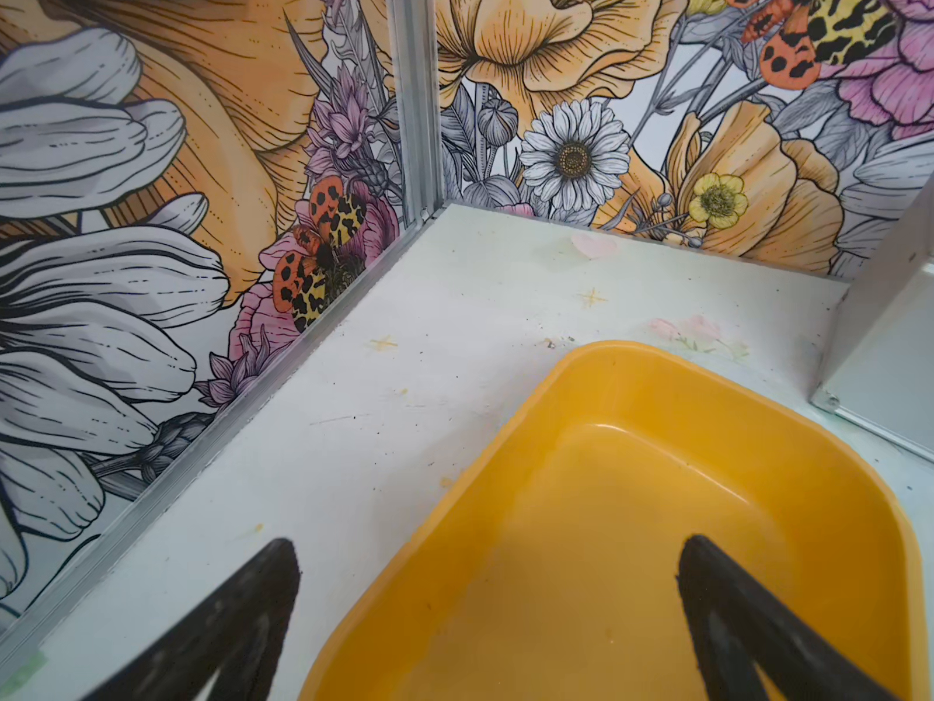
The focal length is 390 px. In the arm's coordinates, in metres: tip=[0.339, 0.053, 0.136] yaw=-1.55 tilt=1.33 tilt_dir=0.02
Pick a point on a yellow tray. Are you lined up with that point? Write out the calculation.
Yellow tray: at (611, 351)
Going straight down, the gripper lands at: (480, 684)
Offset right in the image: about 0.076 m
Offset up in the image: about 0.133 m
Image right, in the arm's axes = (cos(yaw), sin(yaw)) = (cos(-1.55), sin(-1.55)) = (0.021, -1.000)
Image up, in the arm's axes = (-sin(yaw), cos(yaw)) = (1.000, 0.021)
Move = offset right * image right + offset up * image up = 0.076 * (0.021, -1.000) + 0.133 * (1.000, 0.021) = (0.135, -0.073) m
Target = tip + move = (0.339, 0.053) + (0.135, -0.073) = (0.474, -0.020) m
Length of the move = sqrt(0.135^2 + (-0.073)^2) = 0.153 m
Lined up (within 0.02 m)? 0.153 >= 0.02, so no
